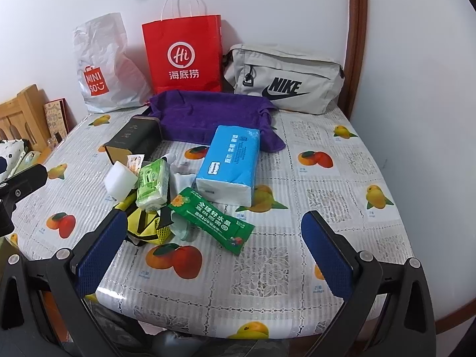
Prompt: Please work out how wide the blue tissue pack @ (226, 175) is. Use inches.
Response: 3.4 inches

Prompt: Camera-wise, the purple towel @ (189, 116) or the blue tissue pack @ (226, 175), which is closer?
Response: the blue tissue pack

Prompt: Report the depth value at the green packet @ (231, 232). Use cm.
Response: 28.7 centimetres

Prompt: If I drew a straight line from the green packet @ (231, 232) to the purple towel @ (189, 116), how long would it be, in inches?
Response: 14.6 inches

